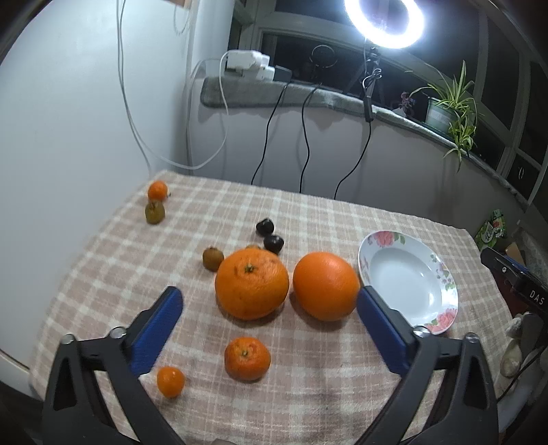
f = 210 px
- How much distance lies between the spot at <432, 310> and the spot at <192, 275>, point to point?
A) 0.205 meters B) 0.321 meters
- B) 0.321 meters
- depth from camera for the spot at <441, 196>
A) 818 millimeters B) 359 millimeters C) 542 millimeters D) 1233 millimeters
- C) 542 millimeters
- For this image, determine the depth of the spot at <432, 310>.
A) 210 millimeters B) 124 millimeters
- A) 210 millimeters
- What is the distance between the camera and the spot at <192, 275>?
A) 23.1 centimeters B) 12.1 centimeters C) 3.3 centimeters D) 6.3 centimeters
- A) 23.1 centimeters
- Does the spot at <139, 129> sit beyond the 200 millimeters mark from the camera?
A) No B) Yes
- B) Yes
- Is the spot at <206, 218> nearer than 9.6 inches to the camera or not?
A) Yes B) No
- B) No
